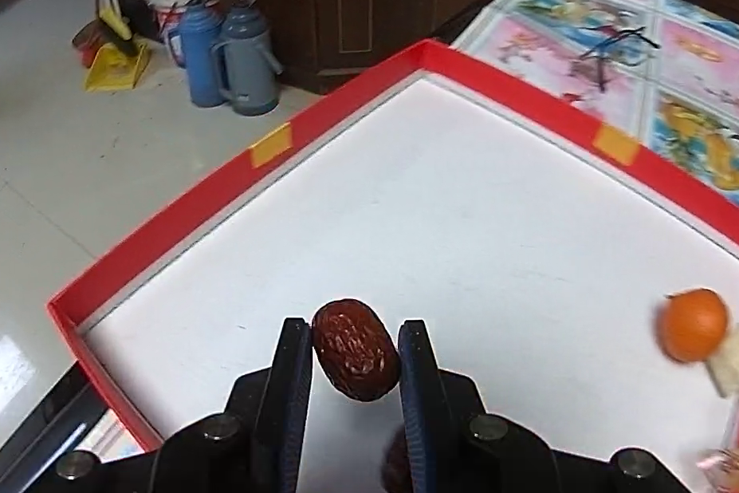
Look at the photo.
Please say whether the dark brown round fruit located at (352, 345) appears left or right of the orange located at (693, 320) in the photo.
Answer: Left.
Please say whether the orange located at (693, 320) appears left or right of the red-rimmed white box located at (437, 190) in the photo.
Answer: Right.
In comparison to the red-rimmed white box located at (437, 190), how is the dark brown round fruit located at (352, 345) placed relative to the camera: farther or closer?
Answer: Closer.
If the robot picked up the red-rimmed white box located at (437, 190) and set it down at the orange located at (693, 320), would the object move farther from the camera or closer to the camera?
Answer: Closer.
For grasp planning: is the width of the dark brown round fruit located at (352, 345) more than 0.31 inches?
Answer: Yes.
